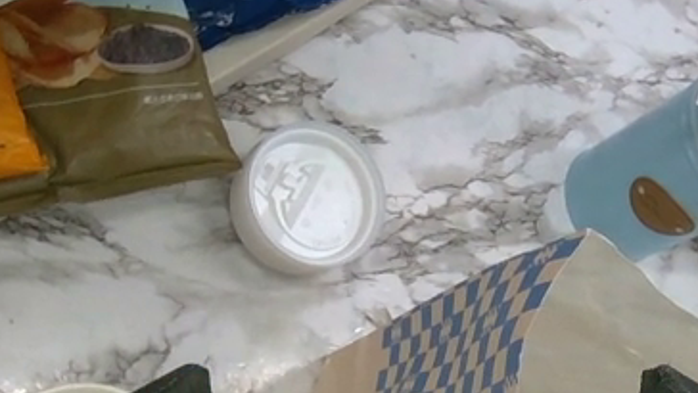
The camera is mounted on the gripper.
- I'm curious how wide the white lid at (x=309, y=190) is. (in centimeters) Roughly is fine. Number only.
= 10
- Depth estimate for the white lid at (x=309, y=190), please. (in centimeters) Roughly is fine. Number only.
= 48
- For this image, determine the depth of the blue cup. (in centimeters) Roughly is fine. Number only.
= 55
